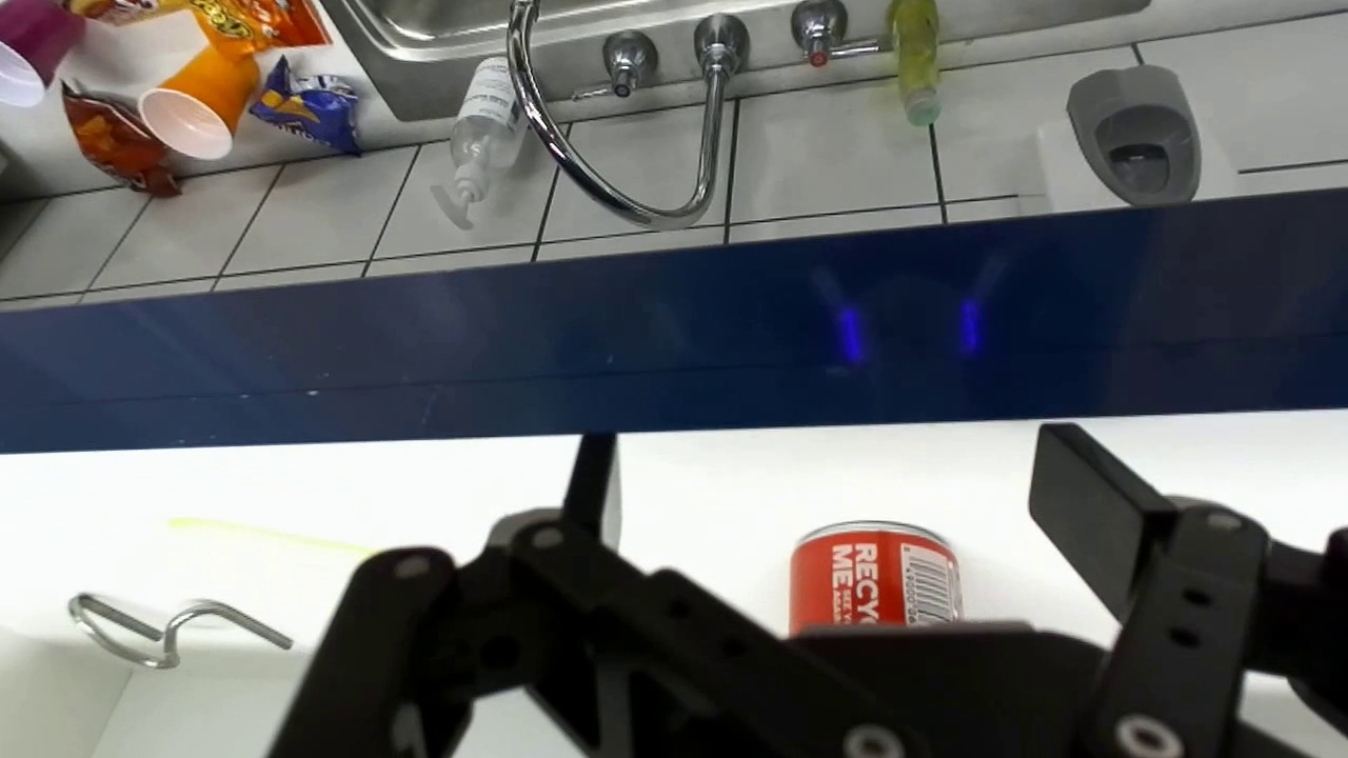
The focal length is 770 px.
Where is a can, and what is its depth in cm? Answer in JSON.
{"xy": [872, 566], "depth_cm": 24.3}
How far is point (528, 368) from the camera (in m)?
0.246
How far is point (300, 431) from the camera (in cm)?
25.1
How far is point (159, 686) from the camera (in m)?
0.572
